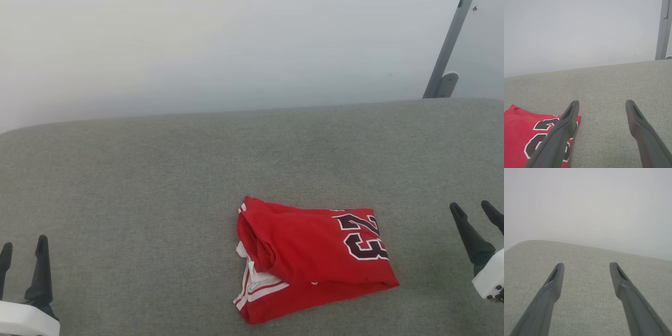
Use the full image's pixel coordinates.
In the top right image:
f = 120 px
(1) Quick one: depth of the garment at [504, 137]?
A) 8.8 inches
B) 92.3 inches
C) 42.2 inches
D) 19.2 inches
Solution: A
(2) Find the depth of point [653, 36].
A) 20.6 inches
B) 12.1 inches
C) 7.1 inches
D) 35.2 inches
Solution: A
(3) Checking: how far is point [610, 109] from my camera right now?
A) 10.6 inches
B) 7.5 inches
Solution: A
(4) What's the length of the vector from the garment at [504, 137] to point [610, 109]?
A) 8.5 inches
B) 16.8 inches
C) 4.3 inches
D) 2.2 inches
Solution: A
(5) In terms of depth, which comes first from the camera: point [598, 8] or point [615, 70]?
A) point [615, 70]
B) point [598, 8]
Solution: A
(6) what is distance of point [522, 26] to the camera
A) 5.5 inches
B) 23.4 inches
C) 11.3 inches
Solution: B
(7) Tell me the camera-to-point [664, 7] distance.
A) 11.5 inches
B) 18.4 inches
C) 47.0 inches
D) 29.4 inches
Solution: B
